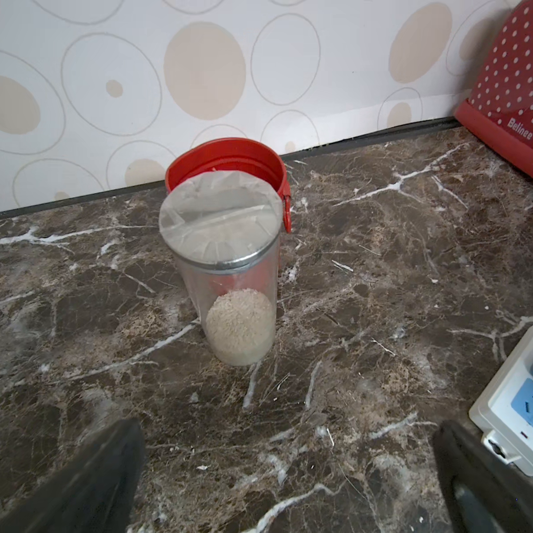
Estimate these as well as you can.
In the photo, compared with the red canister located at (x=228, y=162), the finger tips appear lower.
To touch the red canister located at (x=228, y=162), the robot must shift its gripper 5.5 cm left, 4.2 cm up and 23.3 cm forward.
